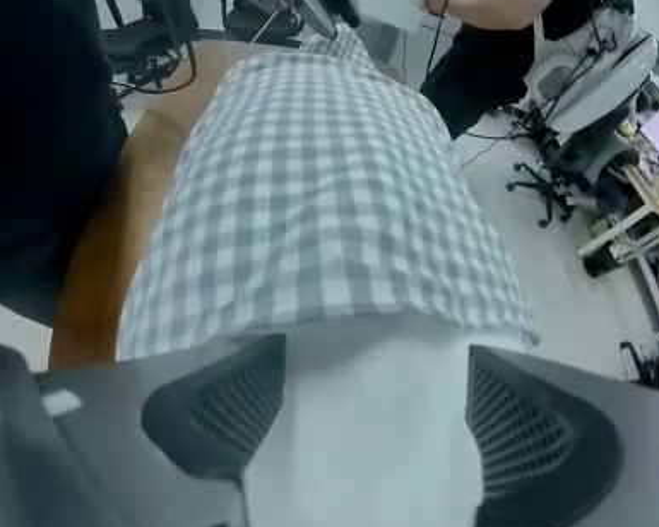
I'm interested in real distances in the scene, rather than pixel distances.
- Compute the norm of the vector from the spot at pixel (611, 293) to the spot at pixel (502, 21). Tell me briefly.
- Somewhere around 2.39 m.
- Compute the norm of the vector from the spot at pixel (507, 171) to the spot at pixel (586, 230). Tell me briefly.
- Somewhere around 1.01 m.
- Compute the norm of the vector from the spot at pixel (534, 248) to the spot at pixel (593, 201). Tell me briefly.
- Somewhere around 0.65 m.
- what is distance of the spot at pixel (593, 201) to the camera
Tell me briefly.
- I'd say 1.29 m.
